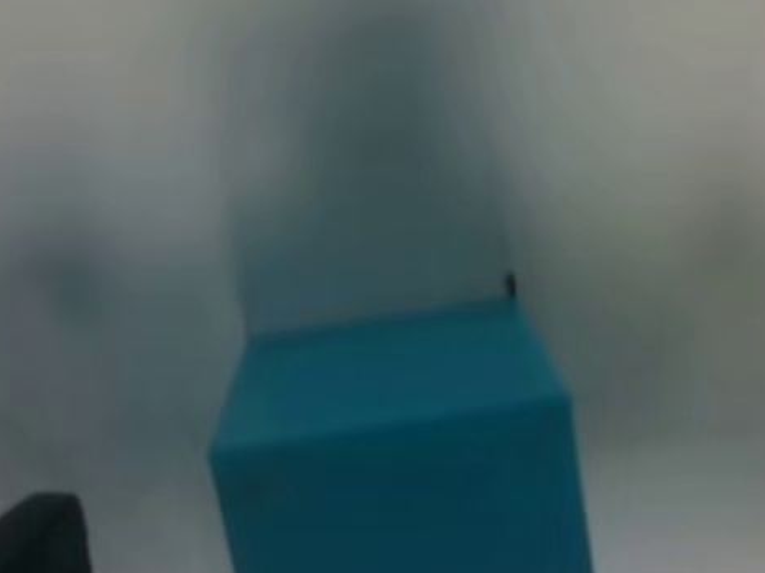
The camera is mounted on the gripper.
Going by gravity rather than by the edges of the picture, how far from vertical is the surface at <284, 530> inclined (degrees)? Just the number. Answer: 87
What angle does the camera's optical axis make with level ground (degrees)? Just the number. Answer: 76
